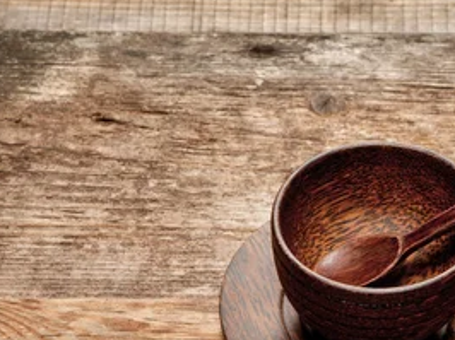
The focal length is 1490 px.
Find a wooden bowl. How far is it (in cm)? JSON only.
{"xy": [375, 211], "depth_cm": 62.4}
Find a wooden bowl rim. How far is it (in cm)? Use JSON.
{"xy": [373, 289], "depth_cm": 54.6}
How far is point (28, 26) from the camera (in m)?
0.758
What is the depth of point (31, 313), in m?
0.632
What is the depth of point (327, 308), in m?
0.559
